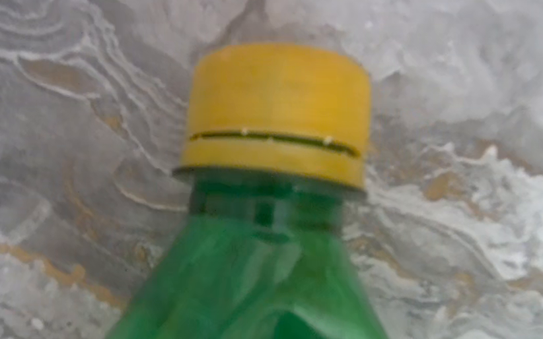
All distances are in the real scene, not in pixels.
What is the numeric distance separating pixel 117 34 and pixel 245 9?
0.03 meters

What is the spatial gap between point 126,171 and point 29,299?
3.3 cm

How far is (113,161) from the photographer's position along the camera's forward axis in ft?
0.30

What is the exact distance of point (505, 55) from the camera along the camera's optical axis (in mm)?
101

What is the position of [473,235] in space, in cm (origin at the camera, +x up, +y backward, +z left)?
(-1.4, -9.9, -4.2)

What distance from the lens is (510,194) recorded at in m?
0.10

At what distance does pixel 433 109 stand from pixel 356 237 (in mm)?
29

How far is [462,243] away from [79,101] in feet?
0.28

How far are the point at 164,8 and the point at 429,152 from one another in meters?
0.06

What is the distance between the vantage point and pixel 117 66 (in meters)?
0.09

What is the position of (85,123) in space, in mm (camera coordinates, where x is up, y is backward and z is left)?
(9, -90, 39)

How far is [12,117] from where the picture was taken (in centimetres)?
8.9

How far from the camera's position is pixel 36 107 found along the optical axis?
8.9cm

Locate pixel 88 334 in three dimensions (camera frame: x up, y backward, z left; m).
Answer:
(-0.033, -0.088, 0.040)

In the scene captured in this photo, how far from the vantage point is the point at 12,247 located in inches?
3.43

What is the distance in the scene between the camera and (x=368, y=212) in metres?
0.10

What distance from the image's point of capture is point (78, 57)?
0.09m

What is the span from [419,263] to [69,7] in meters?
0.09
